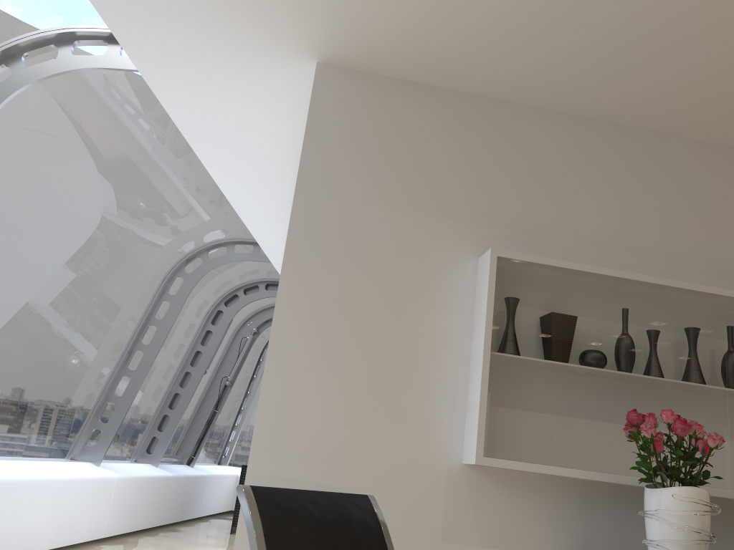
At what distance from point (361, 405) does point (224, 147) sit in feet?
7.13

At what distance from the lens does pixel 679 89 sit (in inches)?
116

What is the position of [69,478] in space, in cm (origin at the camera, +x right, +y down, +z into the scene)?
(-258, 177, 551)

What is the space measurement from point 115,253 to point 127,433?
2.67 metres

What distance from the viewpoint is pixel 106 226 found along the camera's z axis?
18.2 ft

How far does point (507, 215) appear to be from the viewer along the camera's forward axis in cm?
304

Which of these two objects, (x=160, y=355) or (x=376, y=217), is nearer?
(x=376, y=217)

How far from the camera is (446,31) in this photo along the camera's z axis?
2774mm

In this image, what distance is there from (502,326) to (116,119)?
3.30 m

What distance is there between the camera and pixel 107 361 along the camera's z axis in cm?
644

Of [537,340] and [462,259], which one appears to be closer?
[537,340]

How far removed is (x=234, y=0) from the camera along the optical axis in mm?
2752

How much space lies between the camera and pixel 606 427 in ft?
8.74

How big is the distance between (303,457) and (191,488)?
669cm

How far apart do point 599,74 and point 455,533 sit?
84.0 inches

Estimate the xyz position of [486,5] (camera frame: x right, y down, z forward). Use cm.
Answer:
(49, -110, 259)

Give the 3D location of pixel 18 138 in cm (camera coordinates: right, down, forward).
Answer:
(-232, -91, 423)

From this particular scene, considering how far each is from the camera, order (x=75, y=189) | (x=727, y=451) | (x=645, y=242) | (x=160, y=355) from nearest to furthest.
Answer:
(x=727, y=451), (x=645, y=242), (x=75, y=189), (x=160, y=355)

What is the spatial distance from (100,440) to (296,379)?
4.69 metres

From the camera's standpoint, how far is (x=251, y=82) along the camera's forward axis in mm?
3352

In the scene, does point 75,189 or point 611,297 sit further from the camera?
point 75,189

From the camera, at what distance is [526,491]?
2.71m

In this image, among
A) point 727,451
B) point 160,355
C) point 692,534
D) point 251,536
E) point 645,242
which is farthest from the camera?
point 160,355
